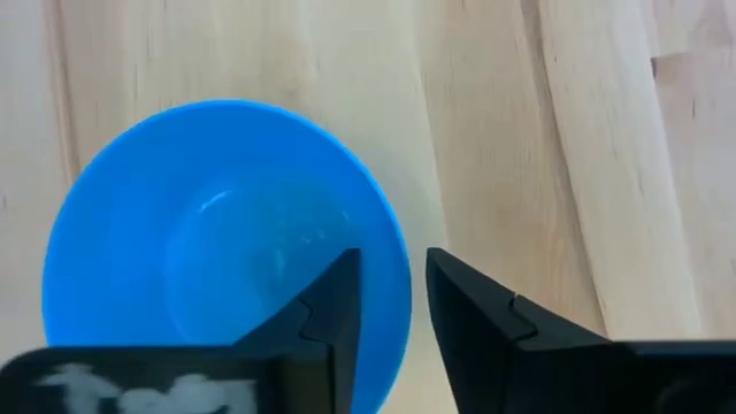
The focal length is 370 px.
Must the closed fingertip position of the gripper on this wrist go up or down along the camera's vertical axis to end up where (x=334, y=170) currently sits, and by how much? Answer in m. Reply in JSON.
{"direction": "up", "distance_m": 0.031}

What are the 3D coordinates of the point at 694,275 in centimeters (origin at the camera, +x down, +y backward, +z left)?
(2.7, -13.9, -12.3)

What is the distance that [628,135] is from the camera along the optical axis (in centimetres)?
14.4

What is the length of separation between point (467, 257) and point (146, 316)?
0.12m

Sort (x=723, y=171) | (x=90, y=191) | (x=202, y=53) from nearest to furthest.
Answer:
(x=90, y=191)
(x=723, y=171)
(x=202, y=53)

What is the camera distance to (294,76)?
0.530ft

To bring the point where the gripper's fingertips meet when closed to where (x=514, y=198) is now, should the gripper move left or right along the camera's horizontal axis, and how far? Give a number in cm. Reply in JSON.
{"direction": "right", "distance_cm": 4.8}

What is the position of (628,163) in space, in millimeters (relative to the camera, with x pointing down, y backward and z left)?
(-16, -143, -101)

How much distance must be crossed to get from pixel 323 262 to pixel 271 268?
22 mm

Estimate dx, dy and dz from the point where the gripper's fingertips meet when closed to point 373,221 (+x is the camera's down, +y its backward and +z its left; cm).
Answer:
(-1.3, -2.2, 0.8)

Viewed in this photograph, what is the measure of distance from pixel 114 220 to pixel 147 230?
14mm

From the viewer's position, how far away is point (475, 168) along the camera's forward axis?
0.15 m

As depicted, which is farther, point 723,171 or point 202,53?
point 202,53

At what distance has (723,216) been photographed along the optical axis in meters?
0.14

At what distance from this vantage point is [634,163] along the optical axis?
0.14 m

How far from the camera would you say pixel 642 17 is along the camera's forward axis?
0.14 meters

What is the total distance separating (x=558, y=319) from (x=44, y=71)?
234mm

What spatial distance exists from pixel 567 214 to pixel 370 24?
11.2 centimetres

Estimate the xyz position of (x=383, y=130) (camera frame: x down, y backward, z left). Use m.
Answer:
(-0.031, -0.156, -0.007)

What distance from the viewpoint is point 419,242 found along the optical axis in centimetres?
15.2

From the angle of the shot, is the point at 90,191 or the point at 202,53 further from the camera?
the point at 202,53

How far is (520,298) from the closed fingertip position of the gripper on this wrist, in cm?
3.9

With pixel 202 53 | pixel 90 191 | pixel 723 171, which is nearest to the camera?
pixel 90 191

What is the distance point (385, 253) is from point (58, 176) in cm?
16.1

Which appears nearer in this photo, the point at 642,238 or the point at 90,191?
the point at 90,191

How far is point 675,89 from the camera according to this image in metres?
0.14

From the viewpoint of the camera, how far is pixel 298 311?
6.9 centimetres
